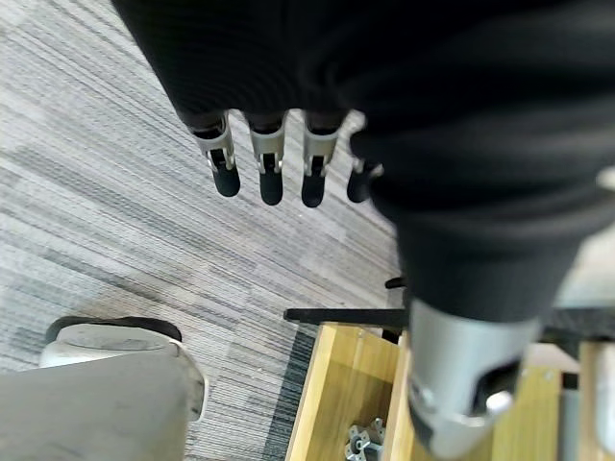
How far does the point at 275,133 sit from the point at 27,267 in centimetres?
49.5

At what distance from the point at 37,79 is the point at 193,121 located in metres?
0.577

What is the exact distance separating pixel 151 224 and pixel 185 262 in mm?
87

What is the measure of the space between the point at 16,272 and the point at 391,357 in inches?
25.02

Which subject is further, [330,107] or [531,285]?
[330,107]

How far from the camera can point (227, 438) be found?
52.9cm

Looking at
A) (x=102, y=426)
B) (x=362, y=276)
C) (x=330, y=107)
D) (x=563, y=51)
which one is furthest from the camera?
(x=362, y=276)

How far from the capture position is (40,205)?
1.441ft

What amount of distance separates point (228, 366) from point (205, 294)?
139 millimetres

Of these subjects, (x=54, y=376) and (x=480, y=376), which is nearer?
(x=480, y=376)

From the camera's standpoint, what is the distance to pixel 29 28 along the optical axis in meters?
0.458

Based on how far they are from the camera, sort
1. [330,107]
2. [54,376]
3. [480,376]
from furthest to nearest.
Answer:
[54,376]
[330,107]
[480,376]

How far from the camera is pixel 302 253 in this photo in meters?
0.667

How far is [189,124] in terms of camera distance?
10.1 centimetres

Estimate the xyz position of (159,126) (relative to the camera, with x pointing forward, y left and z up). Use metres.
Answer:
(0.544, 0.283, 0.227)

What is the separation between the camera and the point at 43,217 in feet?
1.441

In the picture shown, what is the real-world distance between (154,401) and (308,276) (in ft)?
1.716

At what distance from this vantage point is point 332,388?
0.529 metres

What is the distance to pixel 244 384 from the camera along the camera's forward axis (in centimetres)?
55.8

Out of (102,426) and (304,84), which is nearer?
(304,84)

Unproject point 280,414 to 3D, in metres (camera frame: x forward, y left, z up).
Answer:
(0.586, 0.066, -0.323)

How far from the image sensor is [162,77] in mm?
70

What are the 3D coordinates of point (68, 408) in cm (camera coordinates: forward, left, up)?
(12.1, 10.0, -6.5)
